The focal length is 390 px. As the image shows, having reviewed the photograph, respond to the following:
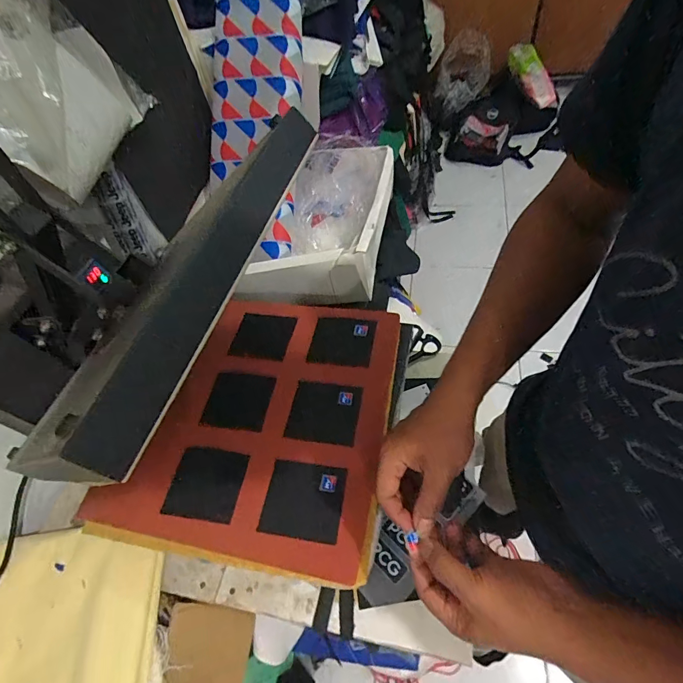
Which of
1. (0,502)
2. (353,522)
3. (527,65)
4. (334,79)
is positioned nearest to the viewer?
(353,522)

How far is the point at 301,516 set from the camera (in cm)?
48.4

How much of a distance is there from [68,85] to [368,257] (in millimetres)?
491

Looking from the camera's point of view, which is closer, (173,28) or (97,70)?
(97,70)

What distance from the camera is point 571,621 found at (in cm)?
27.2

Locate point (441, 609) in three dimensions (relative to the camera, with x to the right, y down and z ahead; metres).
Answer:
(0.084, 0.225, 0.331)

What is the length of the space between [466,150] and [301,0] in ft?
4.695

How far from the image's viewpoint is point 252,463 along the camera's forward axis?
530 millimetres

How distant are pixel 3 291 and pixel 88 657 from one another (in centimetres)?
48.6

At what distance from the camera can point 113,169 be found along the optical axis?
26.14 inches

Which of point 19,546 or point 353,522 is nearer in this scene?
point 353,522

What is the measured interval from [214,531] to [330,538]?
0.490ft

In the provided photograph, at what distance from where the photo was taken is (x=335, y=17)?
90.7cm

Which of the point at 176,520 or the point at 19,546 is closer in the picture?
the point at 176,520

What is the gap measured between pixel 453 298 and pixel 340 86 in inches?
34.05

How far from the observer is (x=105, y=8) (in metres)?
0.664

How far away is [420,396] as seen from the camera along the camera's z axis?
702 millimetres

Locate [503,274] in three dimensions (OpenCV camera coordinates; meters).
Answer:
(0.161, -0.066, 0.392)

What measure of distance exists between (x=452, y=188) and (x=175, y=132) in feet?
4.838

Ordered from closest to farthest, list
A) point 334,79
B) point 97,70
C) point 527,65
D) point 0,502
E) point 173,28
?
point 97,70, point 0,502, point 173,28, point 334,79, point 527,65

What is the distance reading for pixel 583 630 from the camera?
10.51 inches

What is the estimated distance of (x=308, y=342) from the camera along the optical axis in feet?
2.092

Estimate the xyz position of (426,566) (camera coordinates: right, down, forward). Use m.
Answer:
(0.075, 0.199, 0.350)
